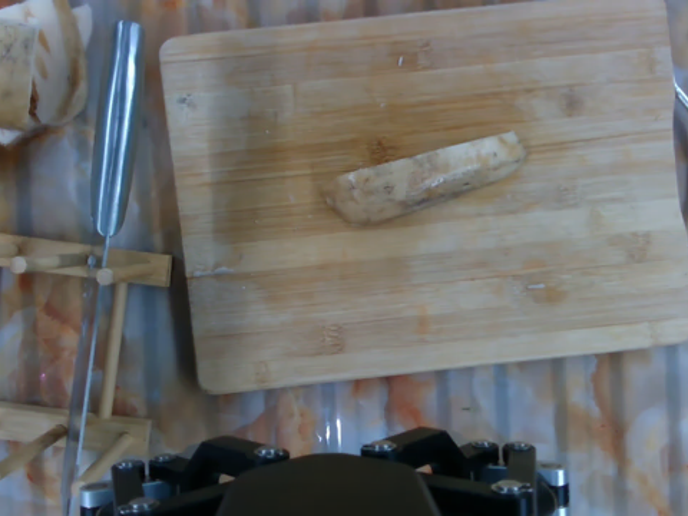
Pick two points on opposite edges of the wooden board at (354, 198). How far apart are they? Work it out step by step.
Real span ≈ 33.0 cm
Edges: (180, 217), (672, 164)
Apparent span = √((672 − 180)² + (217 − 164)²) = 495 px
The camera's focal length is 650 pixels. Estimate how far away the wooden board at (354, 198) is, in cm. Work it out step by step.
Depth = focal length × real span ÷ apparent span = 650 × 33.0 ÷ 495 = 43.3 cm
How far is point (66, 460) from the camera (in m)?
0.424
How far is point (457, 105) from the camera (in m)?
0.431
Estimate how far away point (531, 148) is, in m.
0.432
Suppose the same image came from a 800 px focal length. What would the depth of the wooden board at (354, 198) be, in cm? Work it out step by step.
Depth = focal length × real span ÷ apparent span = 800 × 33.0 ÷ 495 = 53.3 cm
